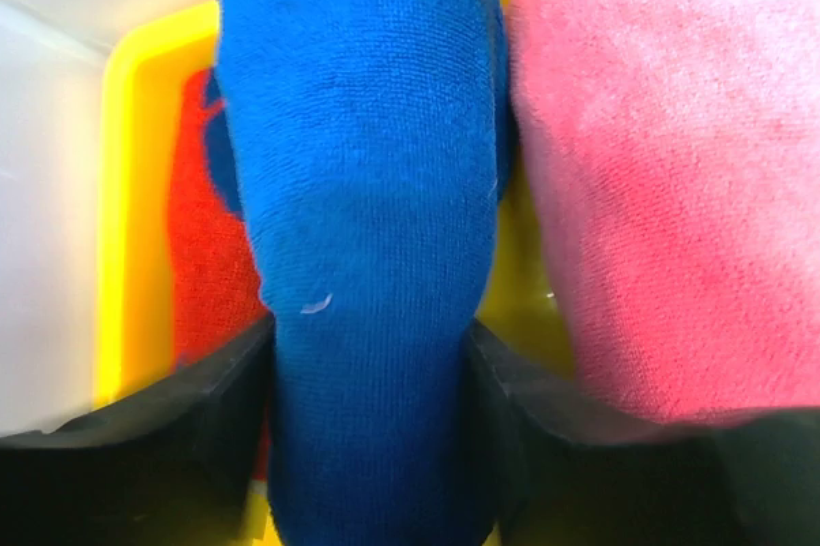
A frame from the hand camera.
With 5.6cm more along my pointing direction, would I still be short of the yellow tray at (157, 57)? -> yes
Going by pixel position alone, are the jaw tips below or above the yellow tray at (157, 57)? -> The jaw tips appear below the yellow tray at (157, 57) in the picture.
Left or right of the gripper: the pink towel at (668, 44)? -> Right, that's it.
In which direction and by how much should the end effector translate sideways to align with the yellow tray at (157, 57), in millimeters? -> That's 78mm left.
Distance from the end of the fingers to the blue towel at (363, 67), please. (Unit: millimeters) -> Estimated at 69mm.
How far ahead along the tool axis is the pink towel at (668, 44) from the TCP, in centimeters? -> Still 2.5cm.
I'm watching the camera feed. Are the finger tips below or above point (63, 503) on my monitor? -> In the shot, the finger tips are above point (63, 503).
